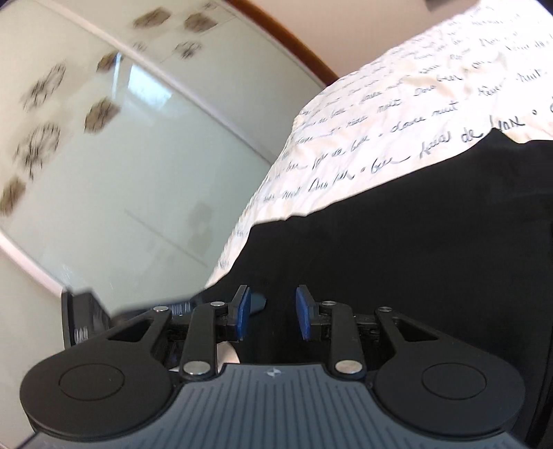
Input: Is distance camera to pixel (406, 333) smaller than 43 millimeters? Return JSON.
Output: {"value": false}
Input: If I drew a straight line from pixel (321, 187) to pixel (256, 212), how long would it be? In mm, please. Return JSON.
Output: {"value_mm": 168}
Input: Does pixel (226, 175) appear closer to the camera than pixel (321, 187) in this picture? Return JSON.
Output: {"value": false}
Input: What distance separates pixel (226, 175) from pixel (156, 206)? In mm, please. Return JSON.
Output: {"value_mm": 263}
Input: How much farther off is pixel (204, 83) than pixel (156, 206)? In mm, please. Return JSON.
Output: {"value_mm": 164}
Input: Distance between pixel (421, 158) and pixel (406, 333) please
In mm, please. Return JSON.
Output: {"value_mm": 206}
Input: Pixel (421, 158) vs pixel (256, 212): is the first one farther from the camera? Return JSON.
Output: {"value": false}
